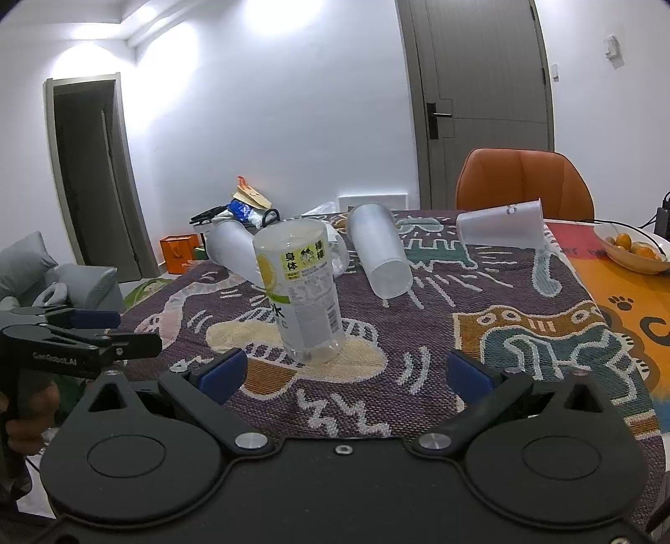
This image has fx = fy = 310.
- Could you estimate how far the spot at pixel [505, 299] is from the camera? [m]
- ~0.338m.
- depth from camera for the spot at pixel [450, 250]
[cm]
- ~49.3cm.
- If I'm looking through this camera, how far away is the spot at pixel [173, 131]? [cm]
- ~211.5cm.
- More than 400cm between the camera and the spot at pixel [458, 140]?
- No.
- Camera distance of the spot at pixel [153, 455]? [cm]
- ~4.6cm.
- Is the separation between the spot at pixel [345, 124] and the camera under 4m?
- Yes.
